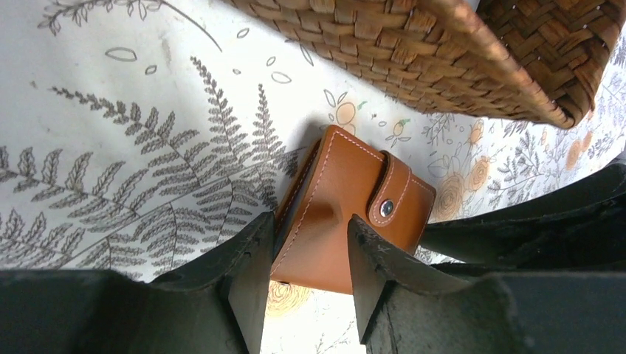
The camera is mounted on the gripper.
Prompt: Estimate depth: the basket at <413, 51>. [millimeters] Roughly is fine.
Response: about 105 mm

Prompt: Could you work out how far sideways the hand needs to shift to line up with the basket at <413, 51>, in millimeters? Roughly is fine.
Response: 35 mm to the right

